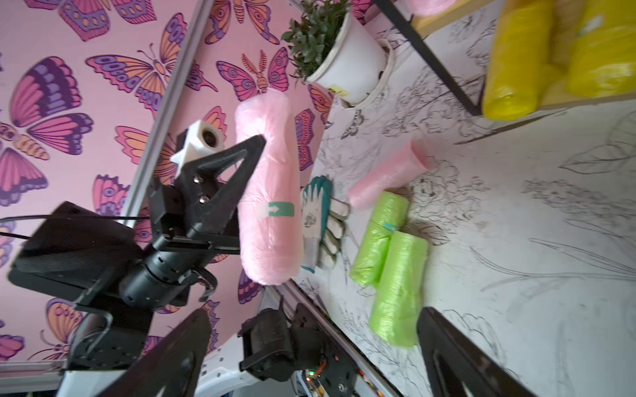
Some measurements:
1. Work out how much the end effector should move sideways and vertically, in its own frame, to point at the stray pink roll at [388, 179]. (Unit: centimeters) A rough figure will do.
right 12 cm; down 5 cm
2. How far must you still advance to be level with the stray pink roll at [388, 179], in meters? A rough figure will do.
0.28 m
